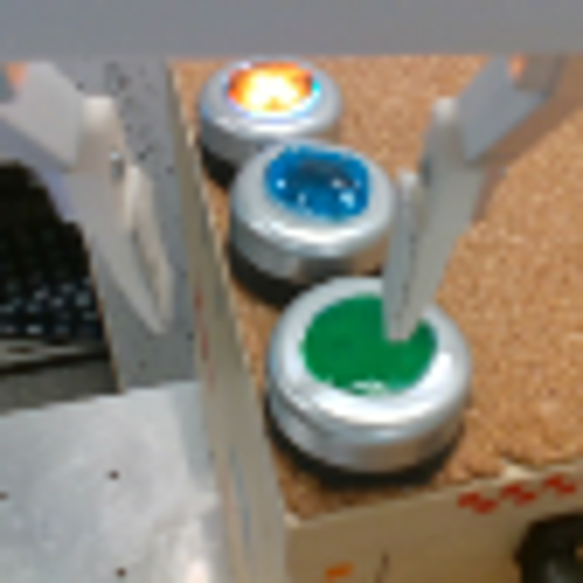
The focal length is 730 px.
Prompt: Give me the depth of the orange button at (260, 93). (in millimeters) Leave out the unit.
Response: 336

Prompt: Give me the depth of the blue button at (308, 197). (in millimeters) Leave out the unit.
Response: 281

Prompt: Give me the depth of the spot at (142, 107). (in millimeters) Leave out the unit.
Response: 1156

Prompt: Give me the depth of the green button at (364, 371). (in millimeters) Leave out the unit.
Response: 230

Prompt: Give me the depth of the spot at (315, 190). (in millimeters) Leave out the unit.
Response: 283

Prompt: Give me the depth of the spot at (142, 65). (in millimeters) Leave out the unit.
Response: 1110

